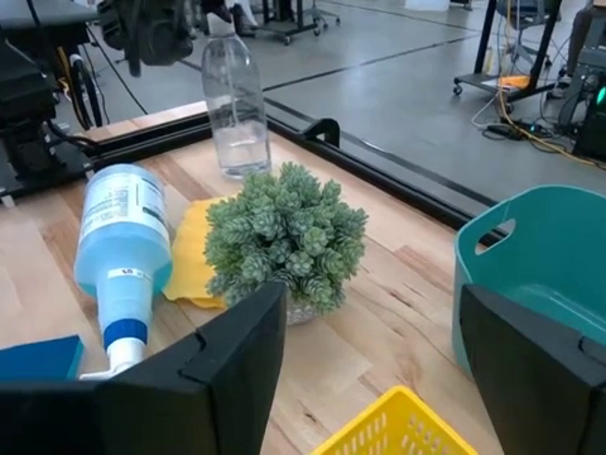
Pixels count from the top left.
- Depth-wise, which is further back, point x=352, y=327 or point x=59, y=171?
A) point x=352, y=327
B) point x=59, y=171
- B
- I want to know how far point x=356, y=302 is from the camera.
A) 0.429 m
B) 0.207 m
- A
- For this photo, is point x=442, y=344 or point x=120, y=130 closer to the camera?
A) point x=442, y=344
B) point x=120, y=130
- A
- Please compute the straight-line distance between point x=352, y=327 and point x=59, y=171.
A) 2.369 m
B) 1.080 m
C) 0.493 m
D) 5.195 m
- C
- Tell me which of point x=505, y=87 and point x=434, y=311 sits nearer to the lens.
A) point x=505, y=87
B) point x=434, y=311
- B
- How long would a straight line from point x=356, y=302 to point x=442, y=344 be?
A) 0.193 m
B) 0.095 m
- B
